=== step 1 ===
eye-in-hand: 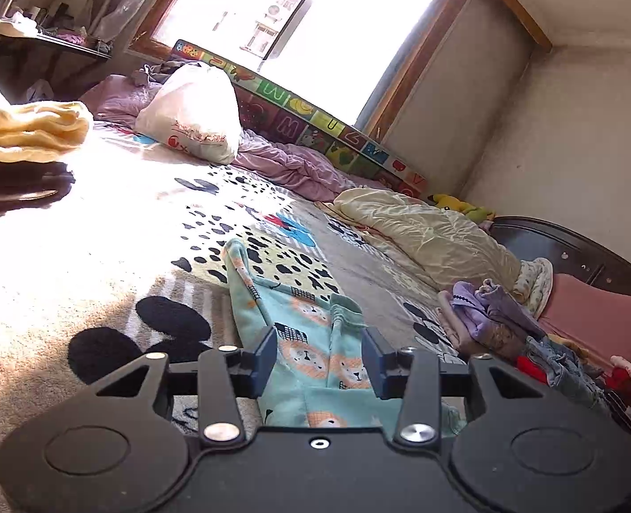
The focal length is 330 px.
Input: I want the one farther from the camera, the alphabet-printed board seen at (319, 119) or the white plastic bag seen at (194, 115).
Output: the alphabet-printed board
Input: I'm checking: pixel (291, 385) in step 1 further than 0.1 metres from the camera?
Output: yes
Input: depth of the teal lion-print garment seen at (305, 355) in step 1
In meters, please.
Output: 0.347 metres
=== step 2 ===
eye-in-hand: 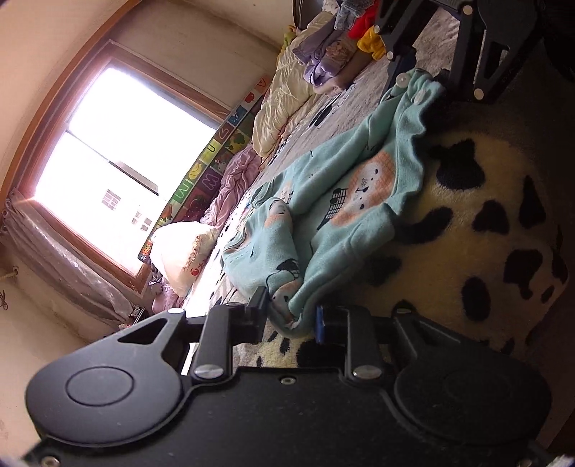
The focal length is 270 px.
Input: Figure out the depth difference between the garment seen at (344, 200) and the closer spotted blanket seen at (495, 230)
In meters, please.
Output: 0.111 metres
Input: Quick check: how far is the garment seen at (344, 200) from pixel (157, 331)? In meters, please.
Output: 0.155 metres
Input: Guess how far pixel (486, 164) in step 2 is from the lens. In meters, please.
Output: 0.100 metres
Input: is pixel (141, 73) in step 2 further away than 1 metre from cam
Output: yes
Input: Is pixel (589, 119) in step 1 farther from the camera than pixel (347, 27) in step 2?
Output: yes
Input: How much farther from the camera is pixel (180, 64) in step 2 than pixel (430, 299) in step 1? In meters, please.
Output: 0.795 metres
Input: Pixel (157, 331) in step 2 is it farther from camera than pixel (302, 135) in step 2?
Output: no
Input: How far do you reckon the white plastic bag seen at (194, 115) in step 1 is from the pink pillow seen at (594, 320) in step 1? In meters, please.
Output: 1.633 metres
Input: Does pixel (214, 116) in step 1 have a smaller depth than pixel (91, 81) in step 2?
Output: yes
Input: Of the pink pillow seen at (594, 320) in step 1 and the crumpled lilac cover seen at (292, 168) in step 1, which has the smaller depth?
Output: the pink pillow
